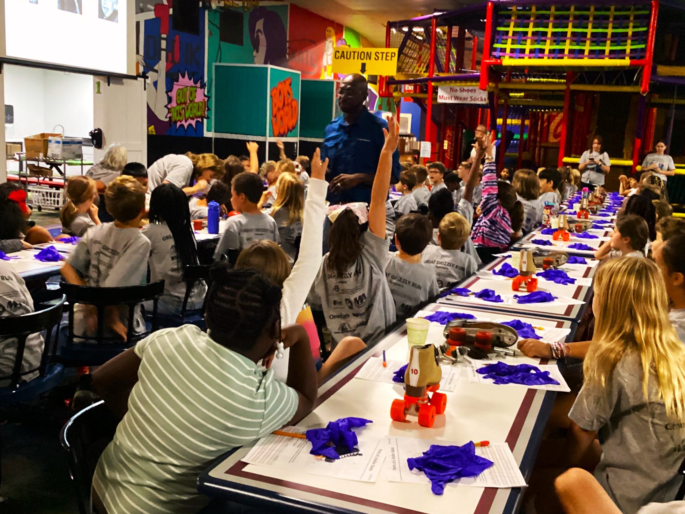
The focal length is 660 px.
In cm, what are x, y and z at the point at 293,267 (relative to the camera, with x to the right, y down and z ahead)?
(-19, 4, 254)

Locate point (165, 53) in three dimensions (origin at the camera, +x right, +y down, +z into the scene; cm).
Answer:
(-286, -328, 1072)

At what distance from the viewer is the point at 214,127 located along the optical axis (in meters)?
12.4

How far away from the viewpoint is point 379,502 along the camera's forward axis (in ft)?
4.85

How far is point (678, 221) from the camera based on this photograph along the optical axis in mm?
3587

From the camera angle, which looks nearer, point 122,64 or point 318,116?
point 122,64

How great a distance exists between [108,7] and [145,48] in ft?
5.73

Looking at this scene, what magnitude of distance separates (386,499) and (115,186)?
2703 mm

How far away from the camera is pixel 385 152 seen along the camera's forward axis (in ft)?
10.1

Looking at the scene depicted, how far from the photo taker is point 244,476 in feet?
5.20

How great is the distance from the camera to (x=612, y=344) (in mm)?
2044

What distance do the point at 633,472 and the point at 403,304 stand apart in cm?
164

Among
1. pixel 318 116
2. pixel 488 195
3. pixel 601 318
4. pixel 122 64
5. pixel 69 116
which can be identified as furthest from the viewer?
pixel 69 116

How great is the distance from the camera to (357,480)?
1578 mm

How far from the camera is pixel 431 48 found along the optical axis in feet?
41.1

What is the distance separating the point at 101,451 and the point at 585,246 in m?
4.54

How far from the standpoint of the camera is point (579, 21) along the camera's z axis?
11351 millimetres

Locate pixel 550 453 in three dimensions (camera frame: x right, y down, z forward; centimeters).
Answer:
(76, 72, 238)

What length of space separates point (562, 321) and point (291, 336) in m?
1.65

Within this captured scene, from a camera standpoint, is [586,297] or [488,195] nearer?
[586,297]

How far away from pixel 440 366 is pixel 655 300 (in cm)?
74

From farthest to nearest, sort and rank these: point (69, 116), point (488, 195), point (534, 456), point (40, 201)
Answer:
point (69, 116)
point (40, 201)
point (488, 195)
point (534, 456)
